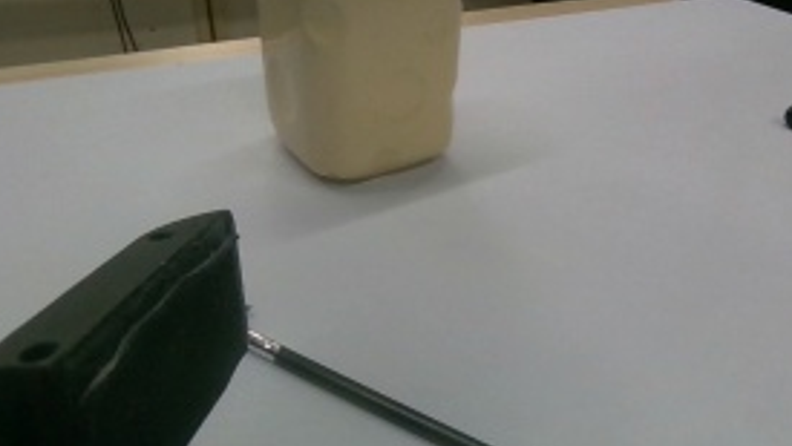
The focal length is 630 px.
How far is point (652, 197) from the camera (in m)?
0.327
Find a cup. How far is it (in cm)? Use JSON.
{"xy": [358, 50], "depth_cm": 27.2}
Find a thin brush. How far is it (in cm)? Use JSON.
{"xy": [421, 424], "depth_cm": 19.4}
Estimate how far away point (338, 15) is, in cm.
26.1
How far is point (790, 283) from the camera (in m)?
0.273
